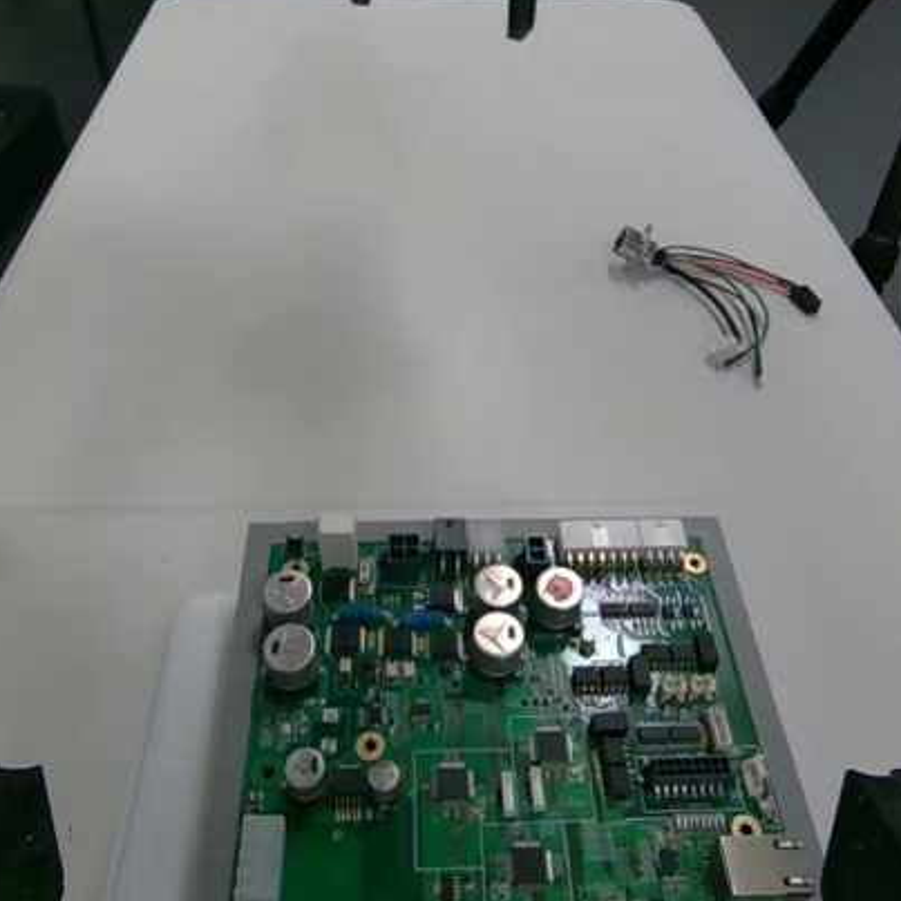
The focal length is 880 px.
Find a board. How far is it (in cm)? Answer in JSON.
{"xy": [633, 761], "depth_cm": 29.1}
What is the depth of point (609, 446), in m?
0.59
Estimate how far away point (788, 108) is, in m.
1.30
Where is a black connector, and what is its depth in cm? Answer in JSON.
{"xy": [801, 293], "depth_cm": 71.5}
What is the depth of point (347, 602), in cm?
32.9
